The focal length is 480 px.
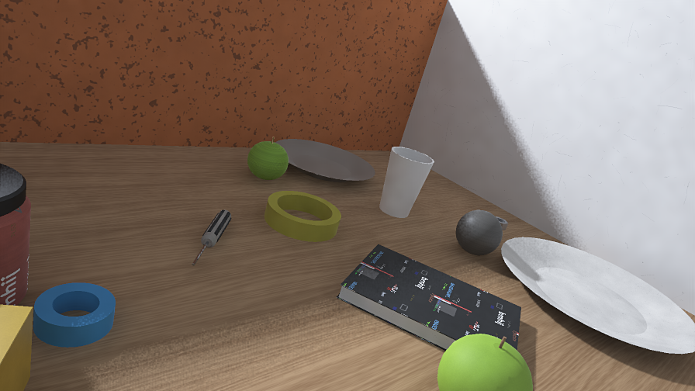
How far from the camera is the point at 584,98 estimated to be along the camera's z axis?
838mm

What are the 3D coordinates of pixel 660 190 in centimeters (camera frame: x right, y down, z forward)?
(49.5, -0.8, 76.1)

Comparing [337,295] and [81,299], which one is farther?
[337,295]

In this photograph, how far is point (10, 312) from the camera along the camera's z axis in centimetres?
29.3

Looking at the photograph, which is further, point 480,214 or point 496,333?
point 480,214

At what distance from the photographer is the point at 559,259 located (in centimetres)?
76.6

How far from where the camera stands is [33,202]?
20.36 inches

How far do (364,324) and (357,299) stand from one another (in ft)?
0.10

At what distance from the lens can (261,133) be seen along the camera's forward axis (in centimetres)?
88.3

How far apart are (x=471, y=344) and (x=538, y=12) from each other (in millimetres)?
726

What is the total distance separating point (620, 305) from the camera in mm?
684

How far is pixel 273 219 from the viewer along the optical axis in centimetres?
61.2

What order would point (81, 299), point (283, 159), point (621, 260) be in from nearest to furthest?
1. point (81, 299)
2. point (283, 159)
3. point (621, 260)

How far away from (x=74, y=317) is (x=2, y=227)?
8.1cm

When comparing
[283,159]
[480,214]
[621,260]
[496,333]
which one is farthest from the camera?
[621,260]

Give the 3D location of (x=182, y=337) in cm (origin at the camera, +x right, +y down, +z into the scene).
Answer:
(-13.5, 11.7, 39.5)

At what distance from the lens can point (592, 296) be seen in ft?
2.25

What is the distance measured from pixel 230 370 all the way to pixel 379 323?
0.552 ft

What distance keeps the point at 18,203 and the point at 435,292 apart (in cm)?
40.5

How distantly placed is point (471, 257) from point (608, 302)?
199 millimetres

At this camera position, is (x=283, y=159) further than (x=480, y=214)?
Yes

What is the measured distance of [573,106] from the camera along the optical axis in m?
0.85

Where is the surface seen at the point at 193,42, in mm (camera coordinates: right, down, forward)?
(-233, -232, 728)
